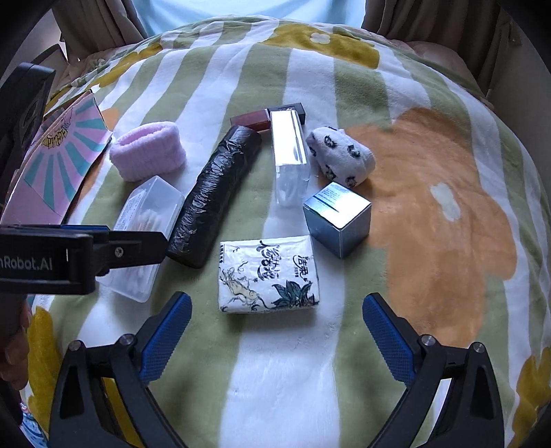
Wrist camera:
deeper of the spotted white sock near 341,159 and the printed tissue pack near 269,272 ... the spotted white sock
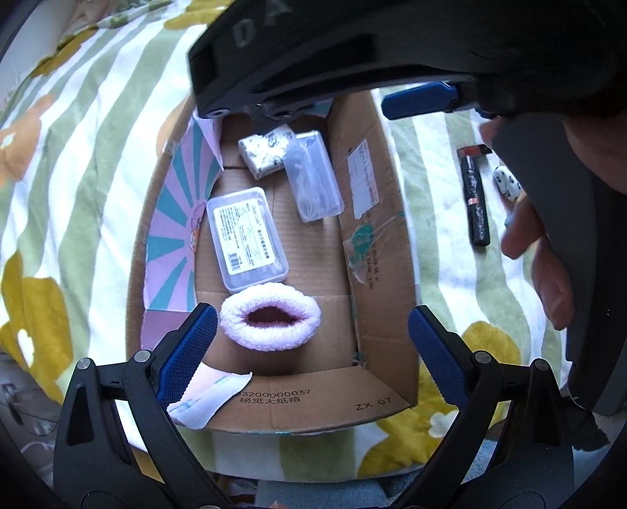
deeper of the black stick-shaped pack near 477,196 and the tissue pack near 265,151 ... the black stick-shaped pack
